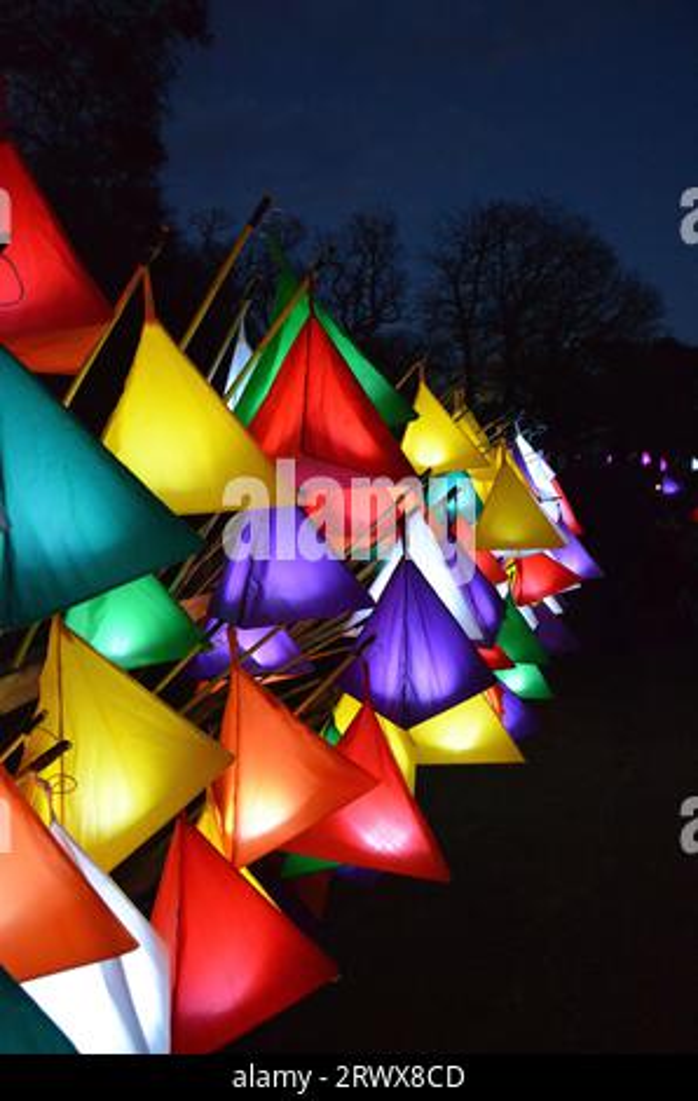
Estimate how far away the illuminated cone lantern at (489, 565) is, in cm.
702.5
